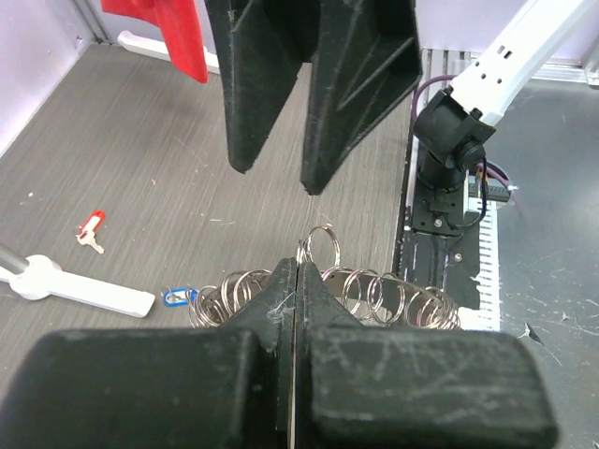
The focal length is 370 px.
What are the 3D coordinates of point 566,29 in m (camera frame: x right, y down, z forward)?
(0.266, -0.196, 0.363)

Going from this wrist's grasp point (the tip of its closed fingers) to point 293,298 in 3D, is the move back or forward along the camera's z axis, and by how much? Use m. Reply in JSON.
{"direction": "back", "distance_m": 0.048}

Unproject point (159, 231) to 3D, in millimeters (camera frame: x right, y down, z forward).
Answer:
(-211, 8, 551)

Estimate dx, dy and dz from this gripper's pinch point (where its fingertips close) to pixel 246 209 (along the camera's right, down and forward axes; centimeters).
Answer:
(-7.9, -4.3, 41.0)

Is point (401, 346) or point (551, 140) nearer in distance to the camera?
point (401, 346)

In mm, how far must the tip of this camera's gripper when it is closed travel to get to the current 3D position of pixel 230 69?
94

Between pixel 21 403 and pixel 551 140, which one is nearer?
pixel 21 403

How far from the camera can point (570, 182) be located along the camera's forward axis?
1.765 ft

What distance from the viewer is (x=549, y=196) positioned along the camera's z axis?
1.736 feet

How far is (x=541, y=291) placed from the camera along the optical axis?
0.463 m

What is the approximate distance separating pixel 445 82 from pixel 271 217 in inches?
16.05

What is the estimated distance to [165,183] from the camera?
0.595m

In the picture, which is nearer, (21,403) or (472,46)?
(21,403)

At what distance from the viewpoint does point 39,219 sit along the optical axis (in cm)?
57.7

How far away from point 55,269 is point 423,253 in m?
0.509

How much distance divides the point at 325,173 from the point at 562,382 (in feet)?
1.406

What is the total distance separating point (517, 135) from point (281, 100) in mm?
541

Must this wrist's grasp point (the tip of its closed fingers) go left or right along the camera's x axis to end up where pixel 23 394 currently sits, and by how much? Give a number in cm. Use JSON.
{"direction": "left", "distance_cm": 2.2}

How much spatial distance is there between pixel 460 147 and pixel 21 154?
0.724 m

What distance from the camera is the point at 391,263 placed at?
1.637 ft

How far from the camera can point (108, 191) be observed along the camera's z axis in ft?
1.954

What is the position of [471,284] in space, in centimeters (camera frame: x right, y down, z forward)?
(22.2, 7.6, 47.3)

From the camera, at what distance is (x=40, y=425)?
3.0cm

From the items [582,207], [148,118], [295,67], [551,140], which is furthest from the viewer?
[148,118]

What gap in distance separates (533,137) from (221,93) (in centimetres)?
54.7

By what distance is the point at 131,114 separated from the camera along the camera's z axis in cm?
68.1

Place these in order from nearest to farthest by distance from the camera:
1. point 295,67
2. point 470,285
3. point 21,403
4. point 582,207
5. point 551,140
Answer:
point 21,403, point 295,67, point 470,285, point 582,207, point 551,140
